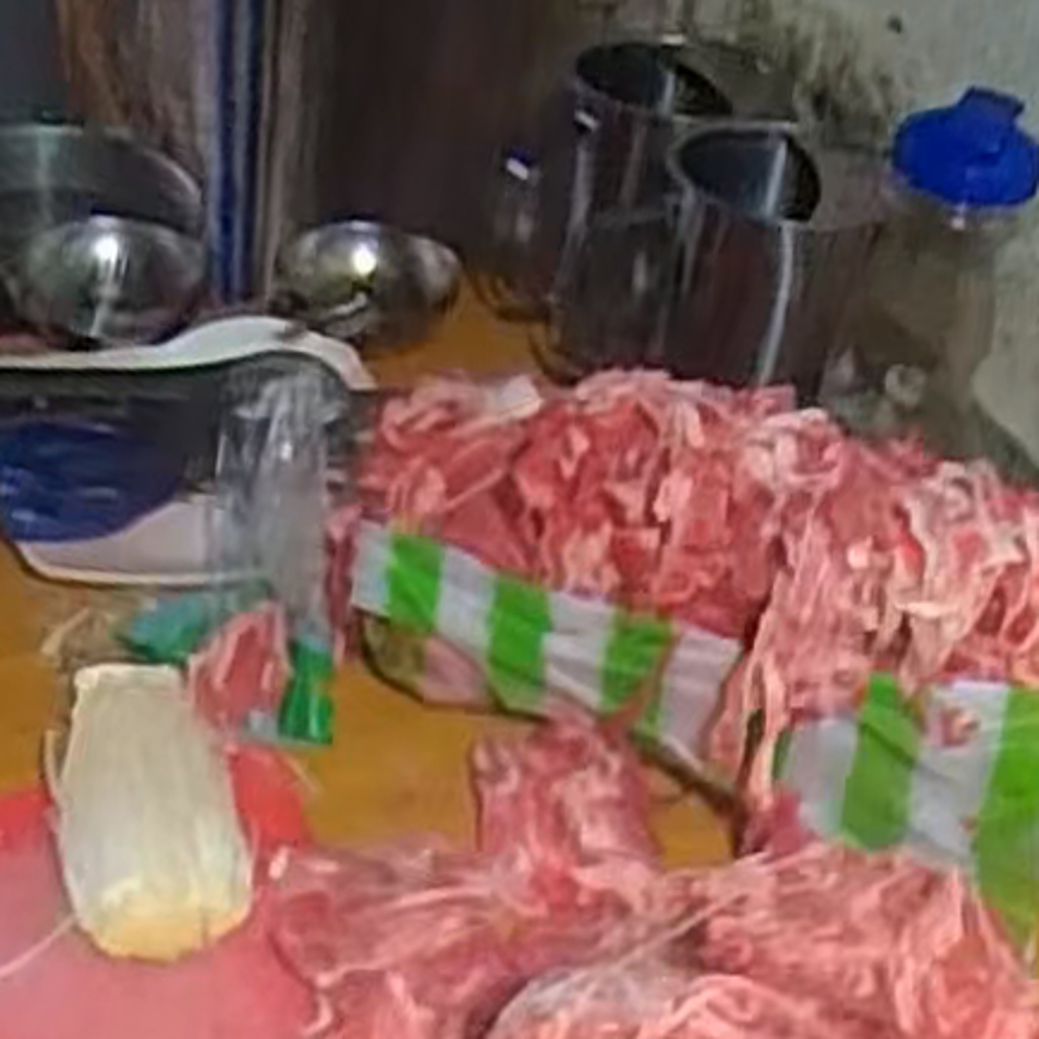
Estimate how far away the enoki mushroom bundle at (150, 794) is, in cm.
73.8
